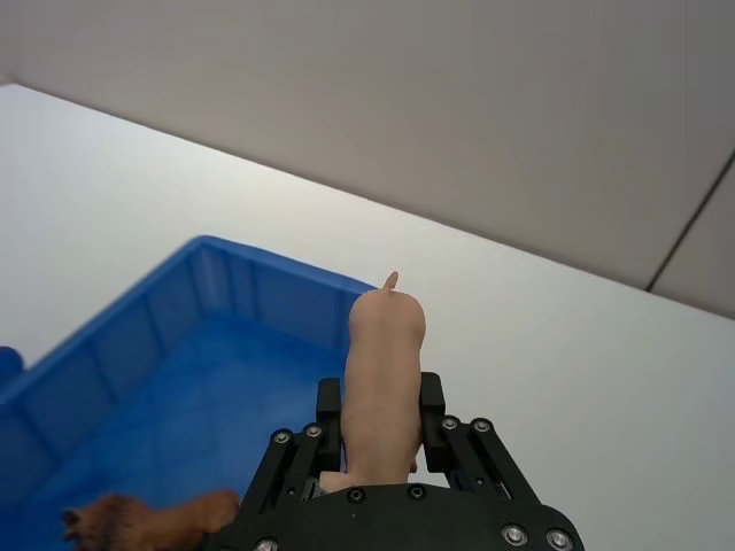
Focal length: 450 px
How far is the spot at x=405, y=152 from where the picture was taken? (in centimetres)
Roughly 50.0 cm
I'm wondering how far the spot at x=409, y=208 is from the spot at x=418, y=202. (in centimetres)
Roughly 1.5 cm
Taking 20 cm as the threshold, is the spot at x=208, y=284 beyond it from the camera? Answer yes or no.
Yes
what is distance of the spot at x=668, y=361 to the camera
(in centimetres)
Roughly 38.5 cm
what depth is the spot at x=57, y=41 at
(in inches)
Roughly 25.0 in
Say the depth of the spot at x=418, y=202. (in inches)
Roughly 20.8 in
